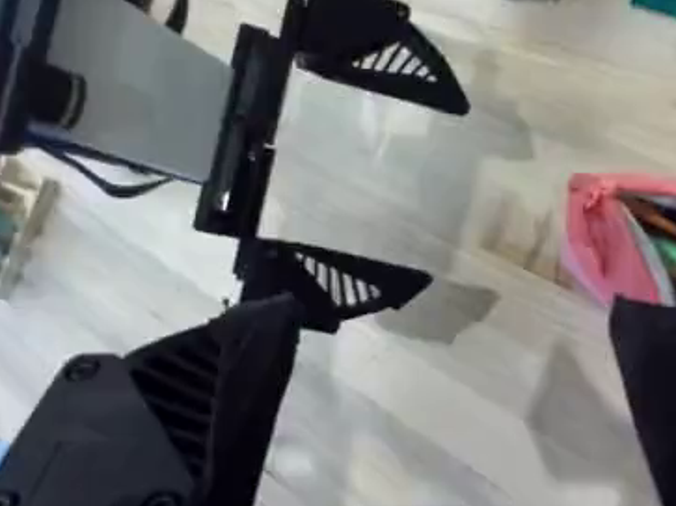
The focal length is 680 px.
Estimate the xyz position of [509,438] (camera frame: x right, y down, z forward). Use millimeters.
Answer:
(115, 125, 445)

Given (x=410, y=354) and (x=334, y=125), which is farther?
(x=334, y=125)

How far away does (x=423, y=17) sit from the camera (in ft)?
1.787

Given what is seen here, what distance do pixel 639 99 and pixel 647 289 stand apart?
0.546 feet

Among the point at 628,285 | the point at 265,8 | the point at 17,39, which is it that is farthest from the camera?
the point at 265,8

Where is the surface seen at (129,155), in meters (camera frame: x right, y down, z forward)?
(-0.079, -0.038, 0.282)

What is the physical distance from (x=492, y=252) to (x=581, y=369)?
104 millimetres

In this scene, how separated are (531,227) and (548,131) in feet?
0.235

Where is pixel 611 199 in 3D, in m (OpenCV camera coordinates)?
(0.145, -0.028, 0.344)

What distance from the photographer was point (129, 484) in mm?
118

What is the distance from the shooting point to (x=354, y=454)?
19.78 inches

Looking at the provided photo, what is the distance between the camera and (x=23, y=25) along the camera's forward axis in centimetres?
21.9

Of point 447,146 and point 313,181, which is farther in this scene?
point 313,181

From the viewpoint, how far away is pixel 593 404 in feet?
1.377

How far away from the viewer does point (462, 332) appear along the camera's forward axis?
47.6 centimetres

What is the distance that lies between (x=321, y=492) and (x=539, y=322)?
20.6cm

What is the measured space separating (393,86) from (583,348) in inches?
8.29

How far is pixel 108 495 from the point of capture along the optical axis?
11.6 cm

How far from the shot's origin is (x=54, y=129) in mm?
241

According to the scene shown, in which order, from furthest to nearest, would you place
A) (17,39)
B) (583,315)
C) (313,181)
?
(313,181) → (583,315) → (17,39)

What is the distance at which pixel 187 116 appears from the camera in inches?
12.20

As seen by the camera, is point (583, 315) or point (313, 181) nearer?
point (583, 315)

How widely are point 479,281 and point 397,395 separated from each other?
102 millimetres
